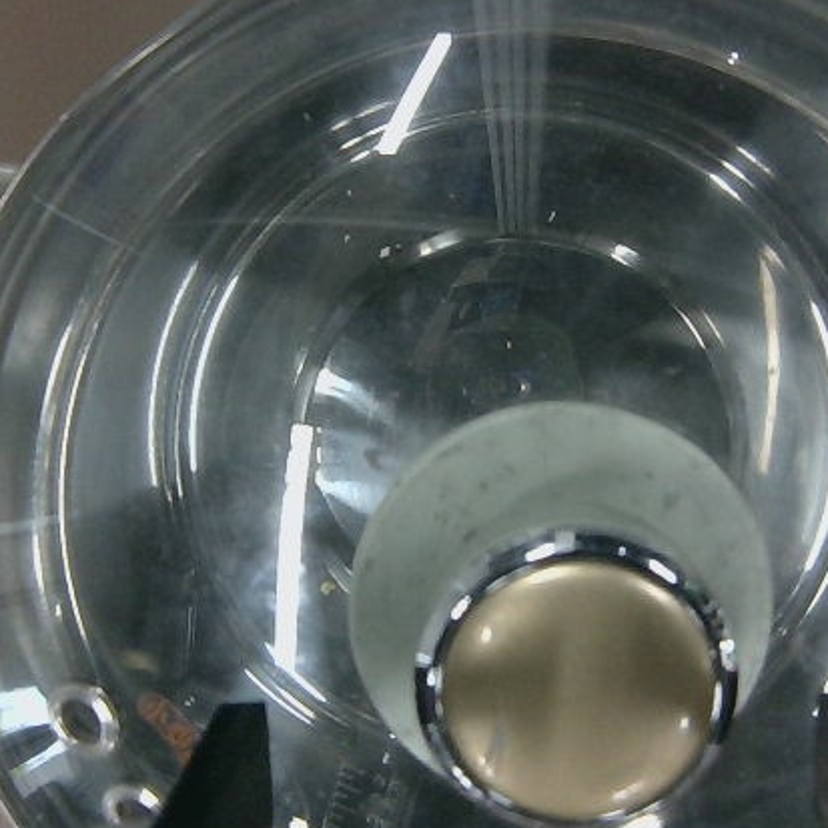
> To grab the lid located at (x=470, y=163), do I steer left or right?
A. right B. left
B.
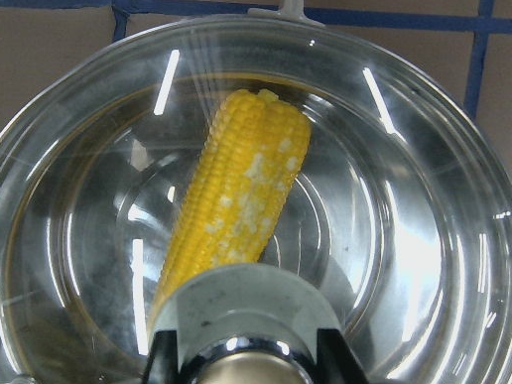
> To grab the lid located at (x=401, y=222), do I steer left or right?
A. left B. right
B.
